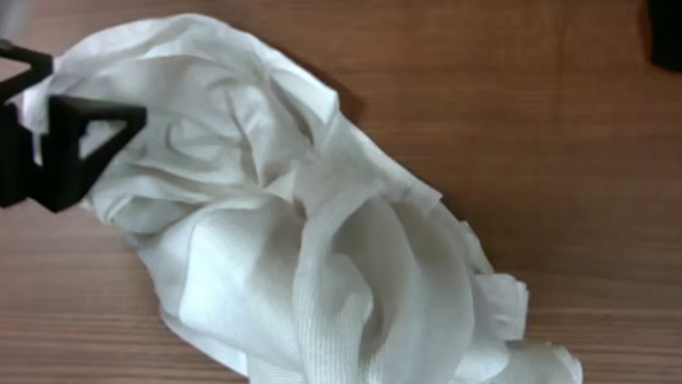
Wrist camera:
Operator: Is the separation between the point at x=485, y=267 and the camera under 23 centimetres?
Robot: nope
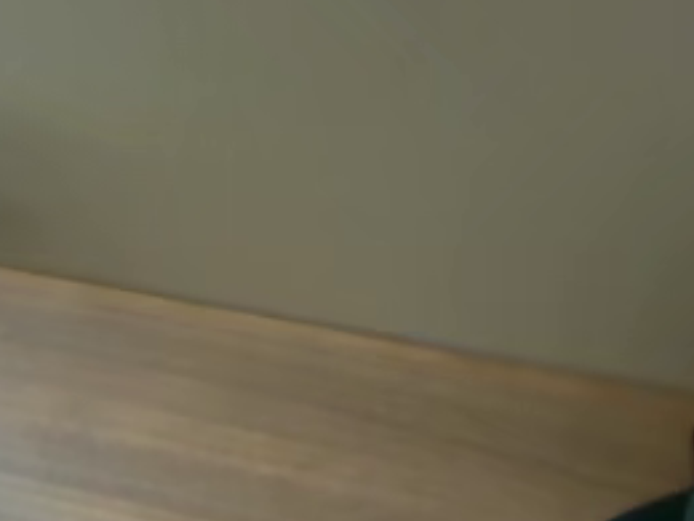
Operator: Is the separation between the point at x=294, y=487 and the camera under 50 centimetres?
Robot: nope
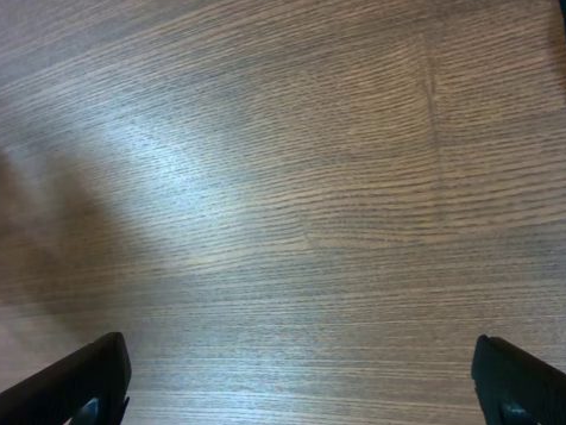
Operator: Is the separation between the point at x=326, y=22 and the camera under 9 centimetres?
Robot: nope
